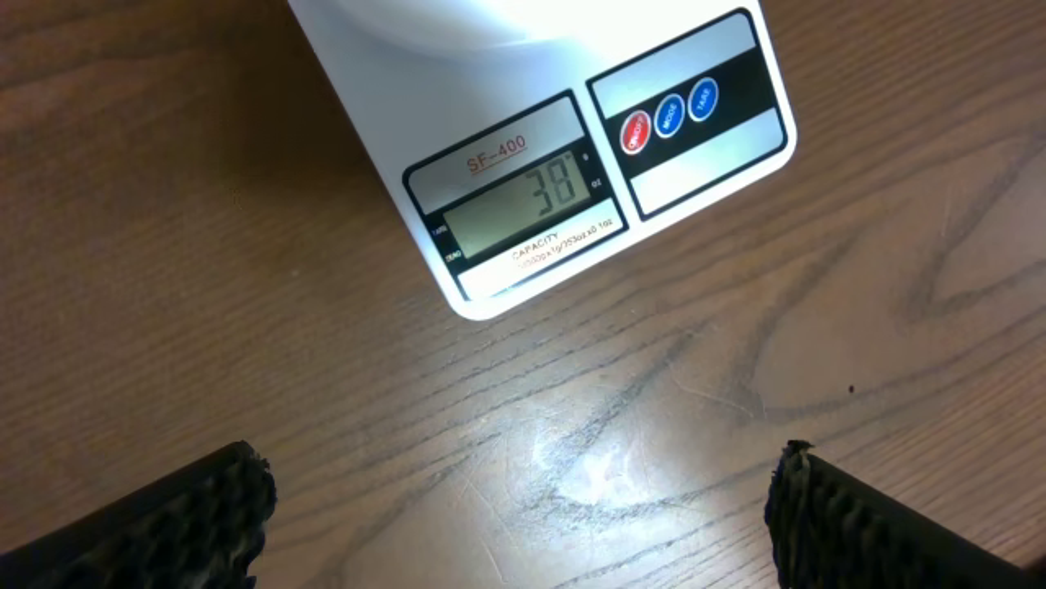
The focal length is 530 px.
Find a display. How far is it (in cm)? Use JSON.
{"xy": [546, 190], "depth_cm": 19.2}
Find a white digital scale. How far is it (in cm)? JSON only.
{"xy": [564, 120], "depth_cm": 18.8}
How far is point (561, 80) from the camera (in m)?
0.18
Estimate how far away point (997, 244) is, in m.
0.24
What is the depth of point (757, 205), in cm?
22.4
